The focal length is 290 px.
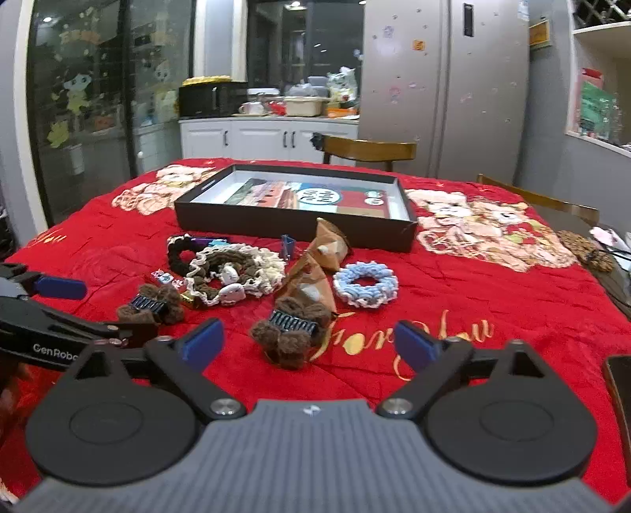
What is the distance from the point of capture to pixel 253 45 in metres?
2.048

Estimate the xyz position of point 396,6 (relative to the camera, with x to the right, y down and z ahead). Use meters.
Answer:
(0.424, -1.234, 1.056)

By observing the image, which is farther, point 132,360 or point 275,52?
point 275,52

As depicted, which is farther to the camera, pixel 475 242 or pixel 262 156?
pixel 262 156

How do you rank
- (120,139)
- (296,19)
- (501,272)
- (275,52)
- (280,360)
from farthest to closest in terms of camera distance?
(275,52) → (296,19) → (120,139) → (501,272) → (280,360)

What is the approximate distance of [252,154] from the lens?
6.509 feet

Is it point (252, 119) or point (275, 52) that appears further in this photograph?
point (275, 52)

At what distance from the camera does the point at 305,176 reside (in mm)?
547

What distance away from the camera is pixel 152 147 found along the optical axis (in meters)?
1.886

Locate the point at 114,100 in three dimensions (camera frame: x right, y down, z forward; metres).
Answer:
(-1.280, -0.978, 1.402)

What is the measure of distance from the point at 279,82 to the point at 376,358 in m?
2.479

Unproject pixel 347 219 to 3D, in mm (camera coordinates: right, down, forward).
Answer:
(41, -37, 344)

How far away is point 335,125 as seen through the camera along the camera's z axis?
178.2 centimetres

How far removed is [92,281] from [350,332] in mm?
290

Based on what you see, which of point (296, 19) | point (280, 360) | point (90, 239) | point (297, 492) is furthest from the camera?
point (296, 19)

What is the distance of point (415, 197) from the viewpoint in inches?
20.62

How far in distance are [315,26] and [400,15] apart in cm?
106.7

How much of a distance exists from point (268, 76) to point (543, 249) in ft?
8.005

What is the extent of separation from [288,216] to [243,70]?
2362 millimetres

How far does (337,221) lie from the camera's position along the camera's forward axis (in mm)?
347

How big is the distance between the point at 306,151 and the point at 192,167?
130.5cm

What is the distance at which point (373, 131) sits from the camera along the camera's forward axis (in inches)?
56.39

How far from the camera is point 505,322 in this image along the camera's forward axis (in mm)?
233
